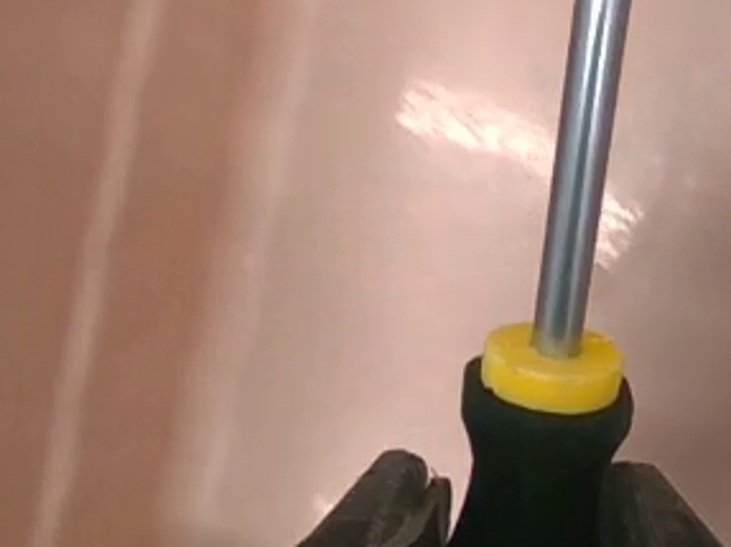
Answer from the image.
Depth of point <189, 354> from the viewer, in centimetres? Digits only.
24.8
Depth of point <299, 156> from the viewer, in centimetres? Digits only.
25.1
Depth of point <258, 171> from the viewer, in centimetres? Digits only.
25.0
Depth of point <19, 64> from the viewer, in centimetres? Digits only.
18.7
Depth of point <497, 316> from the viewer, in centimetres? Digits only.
23.9
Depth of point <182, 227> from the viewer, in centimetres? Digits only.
23.6
